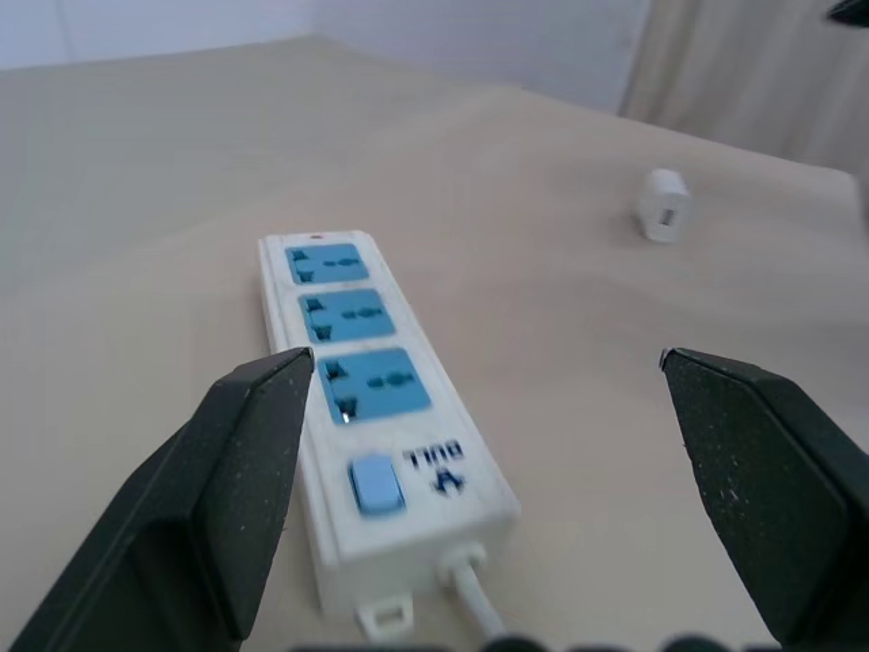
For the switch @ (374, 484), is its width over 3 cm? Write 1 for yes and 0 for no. 0
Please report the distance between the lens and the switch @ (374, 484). approx. 15.0 cm
